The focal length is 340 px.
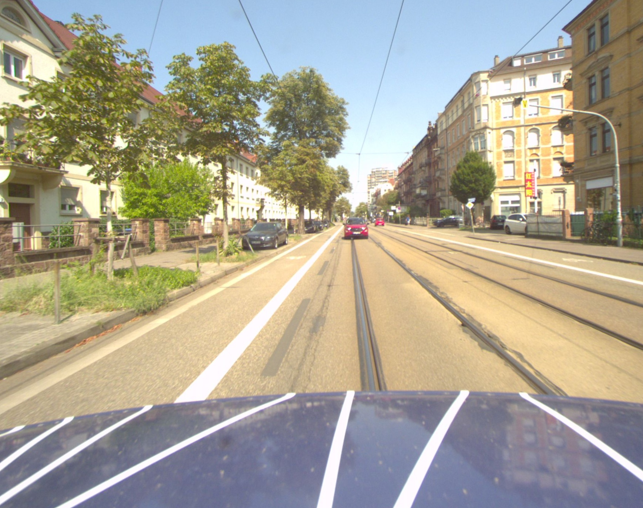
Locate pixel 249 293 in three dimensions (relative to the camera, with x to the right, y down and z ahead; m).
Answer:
(-1.62, 0.90, 8.19)

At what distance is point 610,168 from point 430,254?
54.8 feet

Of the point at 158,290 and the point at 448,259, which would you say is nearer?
the point at 158,290

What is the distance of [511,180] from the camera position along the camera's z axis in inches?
1567

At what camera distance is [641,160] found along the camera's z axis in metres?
17.6

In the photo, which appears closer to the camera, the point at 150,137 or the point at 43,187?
the point at 150,137

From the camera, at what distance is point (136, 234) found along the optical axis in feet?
48.7

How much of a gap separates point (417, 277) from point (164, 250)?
1267 centimetres

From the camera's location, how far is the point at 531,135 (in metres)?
38.4

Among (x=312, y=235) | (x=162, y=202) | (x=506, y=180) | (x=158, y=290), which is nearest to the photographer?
(x=158, y=290)

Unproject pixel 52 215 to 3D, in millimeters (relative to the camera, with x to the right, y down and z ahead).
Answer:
(-13242, -2016, 17962)

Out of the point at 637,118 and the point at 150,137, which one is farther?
the point at 637,118

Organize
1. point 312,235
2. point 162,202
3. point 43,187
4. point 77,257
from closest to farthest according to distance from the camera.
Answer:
point 77,257 < point 43,187 < point 162,202 < point 312,235

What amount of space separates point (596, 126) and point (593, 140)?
38.3 inches

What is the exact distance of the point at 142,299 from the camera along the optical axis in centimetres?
661

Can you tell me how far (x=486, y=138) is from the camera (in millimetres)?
40175

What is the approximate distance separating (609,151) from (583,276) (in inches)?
726

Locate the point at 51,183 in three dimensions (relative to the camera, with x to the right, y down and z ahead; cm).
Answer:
(-1286, -348, 1720)

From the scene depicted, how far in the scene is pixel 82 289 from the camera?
267 inches

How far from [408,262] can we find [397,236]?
44.0ft

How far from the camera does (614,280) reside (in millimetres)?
7416

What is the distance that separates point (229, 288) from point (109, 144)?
163 inches

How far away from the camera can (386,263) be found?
11042 millimetres
